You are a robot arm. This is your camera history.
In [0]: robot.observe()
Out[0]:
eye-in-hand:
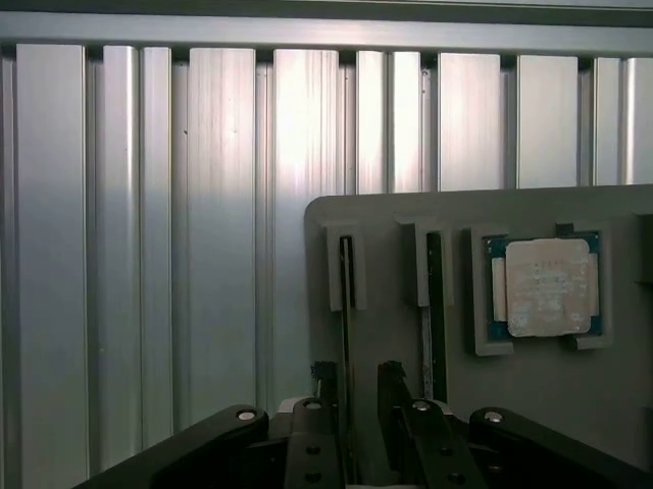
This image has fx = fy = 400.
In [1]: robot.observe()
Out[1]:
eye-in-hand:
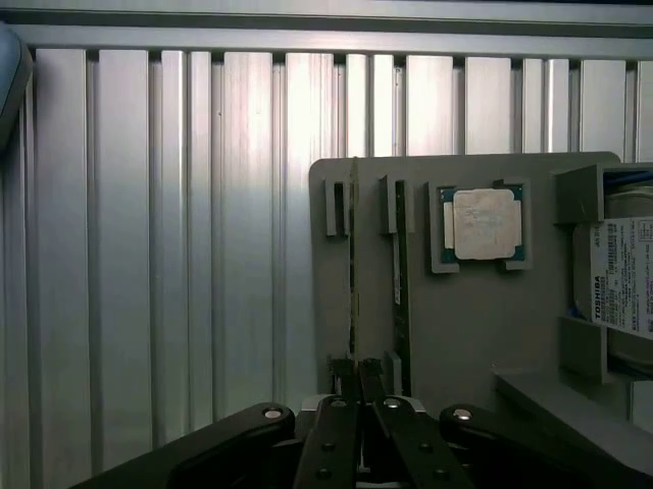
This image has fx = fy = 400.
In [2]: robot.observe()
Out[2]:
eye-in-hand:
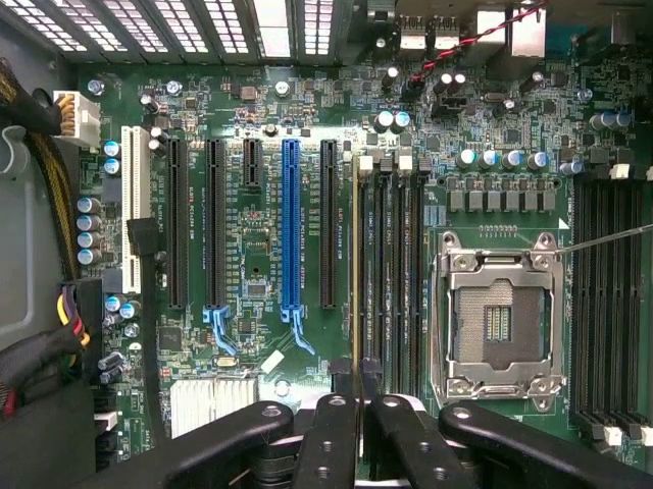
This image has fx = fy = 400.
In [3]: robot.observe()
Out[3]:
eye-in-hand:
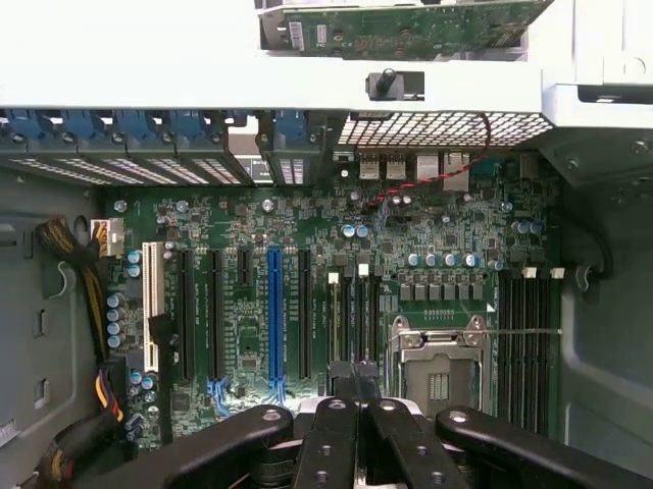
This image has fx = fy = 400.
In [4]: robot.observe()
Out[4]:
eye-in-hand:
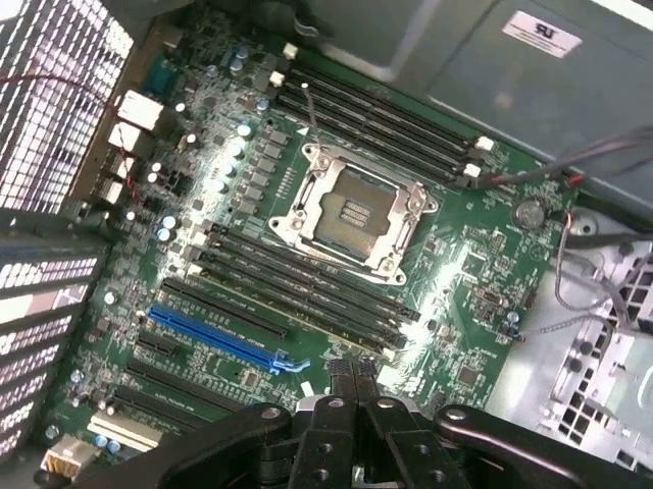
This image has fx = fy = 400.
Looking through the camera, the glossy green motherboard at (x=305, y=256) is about 0.27 m away.
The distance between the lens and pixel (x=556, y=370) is 0.31 m.
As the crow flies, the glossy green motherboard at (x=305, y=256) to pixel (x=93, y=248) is 0.13 m.
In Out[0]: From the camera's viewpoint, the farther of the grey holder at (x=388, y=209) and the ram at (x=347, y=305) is the grey holder.
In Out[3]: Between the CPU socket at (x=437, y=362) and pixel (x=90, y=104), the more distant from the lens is the CPU socket at (x=437, y=362).
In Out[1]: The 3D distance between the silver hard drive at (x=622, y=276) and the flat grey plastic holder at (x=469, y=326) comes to 0.09 m.
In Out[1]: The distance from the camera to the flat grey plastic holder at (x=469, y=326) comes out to 0.26 m.
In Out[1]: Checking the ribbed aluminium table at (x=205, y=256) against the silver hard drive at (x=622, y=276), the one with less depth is the silver hard drive.
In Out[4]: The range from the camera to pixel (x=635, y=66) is 0.17 m.
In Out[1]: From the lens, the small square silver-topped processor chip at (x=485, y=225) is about 0.25 m away.
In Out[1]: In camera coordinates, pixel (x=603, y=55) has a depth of 0.27 m.
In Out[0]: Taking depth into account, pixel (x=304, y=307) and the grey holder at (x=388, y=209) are 0.06 m apart.
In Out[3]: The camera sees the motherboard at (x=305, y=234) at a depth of 0.28 m.
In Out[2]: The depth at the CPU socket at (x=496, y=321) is 0.22 m.
